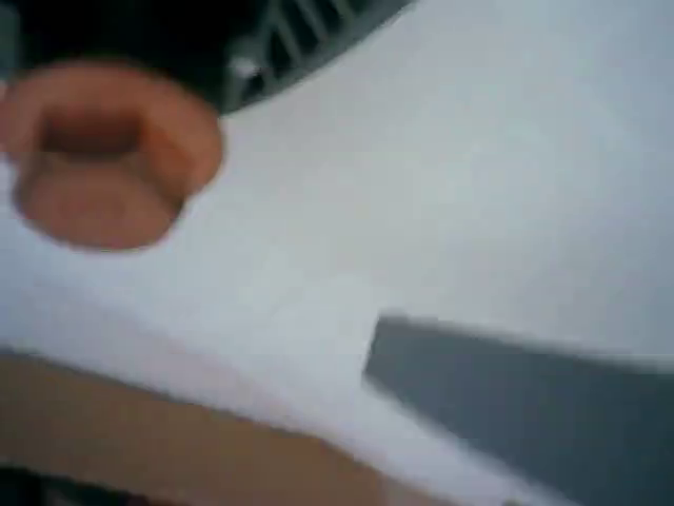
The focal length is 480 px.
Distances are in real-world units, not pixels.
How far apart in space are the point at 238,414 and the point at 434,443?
105mm

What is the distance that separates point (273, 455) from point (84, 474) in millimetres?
96

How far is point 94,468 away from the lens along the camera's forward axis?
24.5 centimetres

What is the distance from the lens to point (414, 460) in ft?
0.79

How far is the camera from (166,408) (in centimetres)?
26.4

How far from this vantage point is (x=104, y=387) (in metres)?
0.28

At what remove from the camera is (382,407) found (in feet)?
0.85

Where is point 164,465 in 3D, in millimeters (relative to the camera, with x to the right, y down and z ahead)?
(-84, 111, 244)

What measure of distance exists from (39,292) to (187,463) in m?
0.17

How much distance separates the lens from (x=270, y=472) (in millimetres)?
238

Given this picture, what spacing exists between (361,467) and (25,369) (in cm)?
20.5

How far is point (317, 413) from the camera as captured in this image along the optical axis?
0.26 metres

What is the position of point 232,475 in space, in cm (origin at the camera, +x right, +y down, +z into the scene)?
(-4.9, 11.4, 23.8)

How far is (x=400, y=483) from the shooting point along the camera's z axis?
9.22 inches
